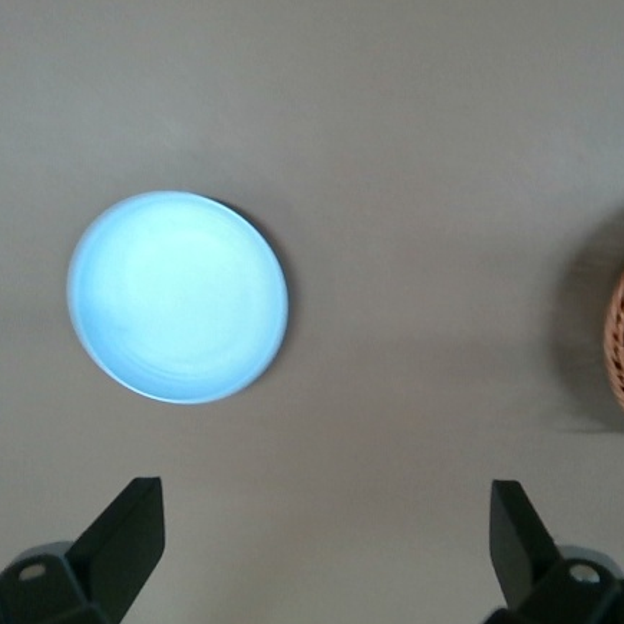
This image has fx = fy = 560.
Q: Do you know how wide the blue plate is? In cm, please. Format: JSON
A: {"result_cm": 20.2}
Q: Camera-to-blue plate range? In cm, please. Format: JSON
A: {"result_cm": 53.1}
